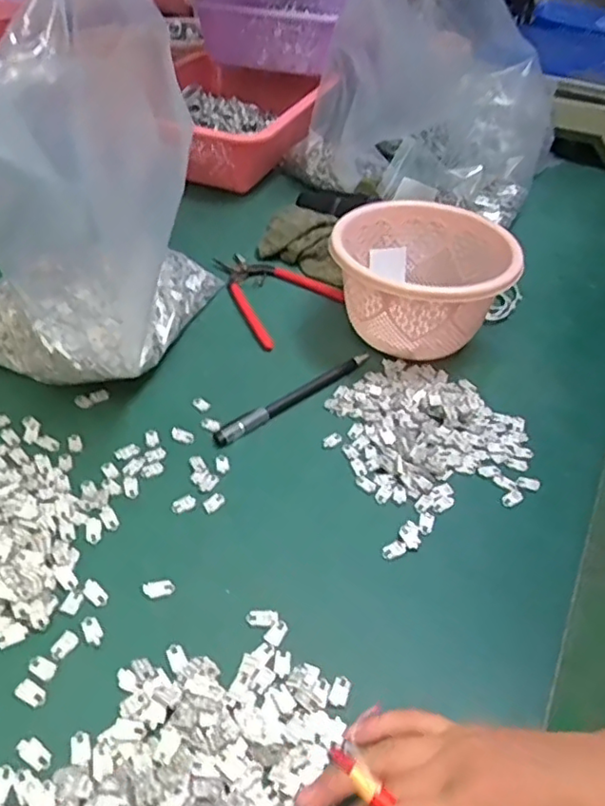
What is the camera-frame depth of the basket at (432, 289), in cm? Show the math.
Edge pixels: (330, 254), (523, 254)
True size across the line of sight ≈ 16.2 cm
Size in pixels = 523 − 330 = 193 px
Focal length ≈ 610 px
Depth = focal length × true size / size in pixels = 610 × 16.2 / 193 = 51.2 cm
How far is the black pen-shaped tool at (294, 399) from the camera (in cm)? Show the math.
Edge pixels: (214, 442), (367, 354)
True size across the line of sight ≈ 13.6 cm
Size in pixels = √((367 − 214)² + (442 − 354)²) = 177 px
Depth = focal length × true size / size in pixels = 610 × 13.6 / 177 = 46.9 cm
